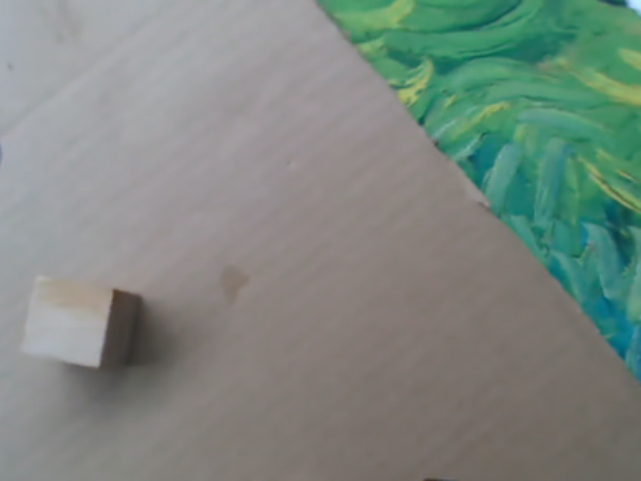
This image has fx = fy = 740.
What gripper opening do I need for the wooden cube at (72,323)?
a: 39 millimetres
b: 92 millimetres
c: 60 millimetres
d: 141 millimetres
a

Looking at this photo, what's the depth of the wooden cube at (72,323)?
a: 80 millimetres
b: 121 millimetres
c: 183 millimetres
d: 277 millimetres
d

